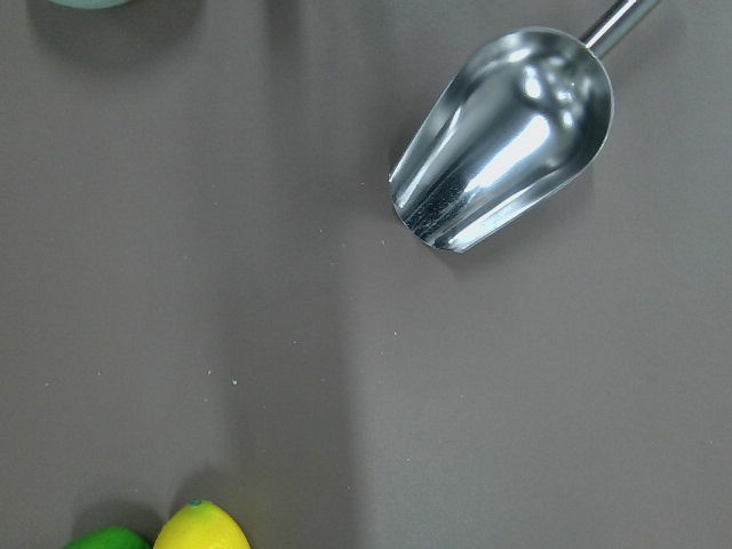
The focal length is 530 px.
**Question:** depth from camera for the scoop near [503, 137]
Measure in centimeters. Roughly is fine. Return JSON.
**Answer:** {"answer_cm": 33}

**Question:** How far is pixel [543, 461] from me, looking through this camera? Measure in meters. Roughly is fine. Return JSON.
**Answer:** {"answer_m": 0.35}

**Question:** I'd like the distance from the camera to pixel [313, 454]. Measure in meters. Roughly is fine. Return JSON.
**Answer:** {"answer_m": 0.37}

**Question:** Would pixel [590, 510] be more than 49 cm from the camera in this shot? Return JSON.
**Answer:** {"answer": false}

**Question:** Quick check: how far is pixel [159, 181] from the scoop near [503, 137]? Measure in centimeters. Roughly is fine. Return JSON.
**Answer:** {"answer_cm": 24}

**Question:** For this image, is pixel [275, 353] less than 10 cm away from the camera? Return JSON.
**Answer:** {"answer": false}

